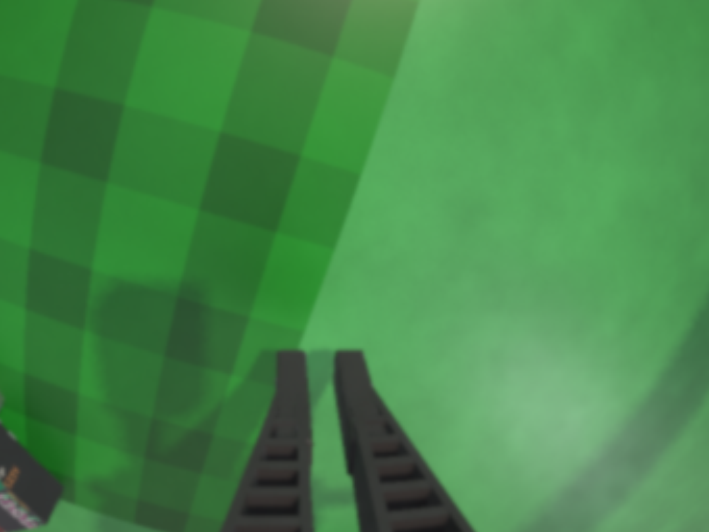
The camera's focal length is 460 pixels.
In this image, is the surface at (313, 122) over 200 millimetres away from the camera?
No
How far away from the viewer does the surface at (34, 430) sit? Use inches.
About 6.2 inches
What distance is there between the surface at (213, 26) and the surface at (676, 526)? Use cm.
About 46.4 centimetres
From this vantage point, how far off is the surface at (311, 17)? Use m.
About 0.118 metres
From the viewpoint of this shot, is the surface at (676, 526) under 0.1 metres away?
No
